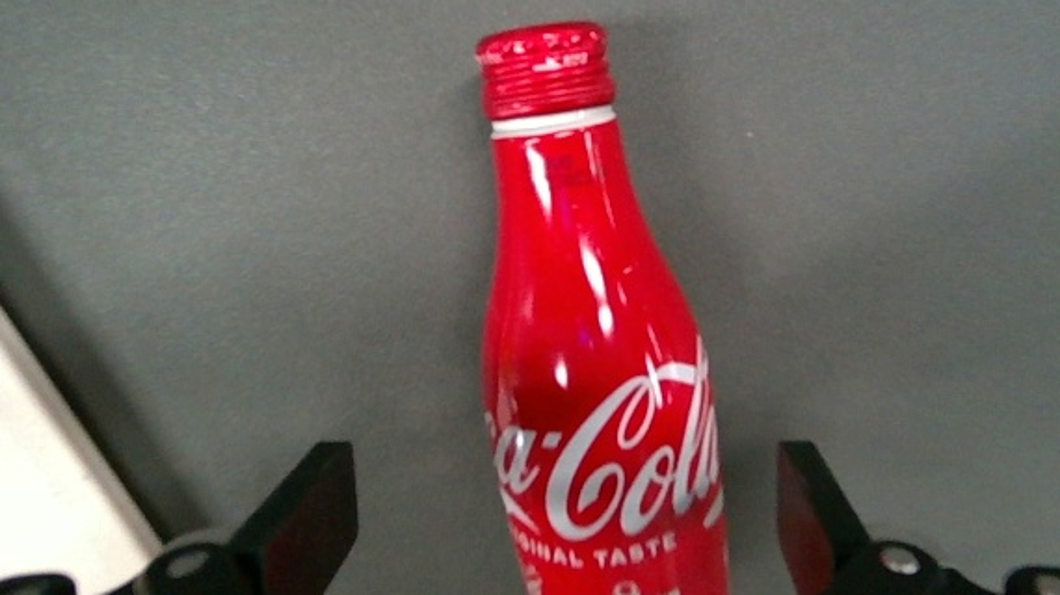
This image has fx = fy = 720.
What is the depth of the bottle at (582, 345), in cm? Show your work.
True size ≈ 4.5 cm
Edge pixels: (484, 358), (698, 332)
Size in pixels = sqrt((698 - 484)^2 + (358 - 332)^2) = 216 px
Depth = focal length * true size / size in pixels = 720 * 4.5 / 216 = 15.0 cm
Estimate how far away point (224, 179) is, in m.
0.177
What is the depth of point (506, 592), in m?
0.200
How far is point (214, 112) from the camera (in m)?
0.174
